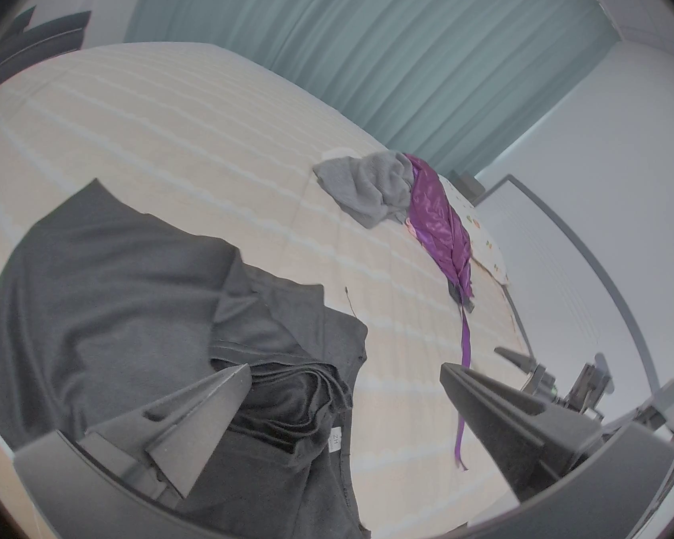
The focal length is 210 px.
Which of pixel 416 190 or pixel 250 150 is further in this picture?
pixel 416 190

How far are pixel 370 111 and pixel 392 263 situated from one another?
138.8 centimetres

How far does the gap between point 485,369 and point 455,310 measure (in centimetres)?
14.3

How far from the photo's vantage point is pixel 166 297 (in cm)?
11.8

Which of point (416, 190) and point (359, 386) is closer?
point (359, 386)

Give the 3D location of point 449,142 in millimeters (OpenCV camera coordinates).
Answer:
(833, -951, 1265)

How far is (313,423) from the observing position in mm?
130

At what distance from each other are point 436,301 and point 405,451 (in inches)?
10.51

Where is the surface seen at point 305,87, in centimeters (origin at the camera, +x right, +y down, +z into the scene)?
(-22.8, -123.7, 111.8)

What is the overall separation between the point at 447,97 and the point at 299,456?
1753 millimetres

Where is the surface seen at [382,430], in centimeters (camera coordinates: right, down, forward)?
(4.4, 15.9, 16.9)

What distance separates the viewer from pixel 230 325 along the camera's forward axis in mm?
135

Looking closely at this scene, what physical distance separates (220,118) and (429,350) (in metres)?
0.531

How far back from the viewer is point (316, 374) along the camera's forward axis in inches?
5.61

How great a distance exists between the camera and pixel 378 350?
0.225m

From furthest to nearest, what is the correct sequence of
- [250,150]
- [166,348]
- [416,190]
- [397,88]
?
1. [397,88]
2. [416,190]
3. [250,150]
4. [166,348]

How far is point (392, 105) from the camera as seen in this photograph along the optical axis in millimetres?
1149

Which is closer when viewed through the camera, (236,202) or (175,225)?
(175,225)

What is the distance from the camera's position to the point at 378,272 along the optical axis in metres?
0.305

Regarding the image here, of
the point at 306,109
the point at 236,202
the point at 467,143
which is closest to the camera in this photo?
the point at 236,202

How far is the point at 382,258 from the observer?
0.335 metres

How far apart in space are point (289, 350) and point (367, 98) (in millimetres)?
1585

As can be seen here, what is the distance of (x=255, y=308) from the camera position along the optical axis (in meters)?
0.150
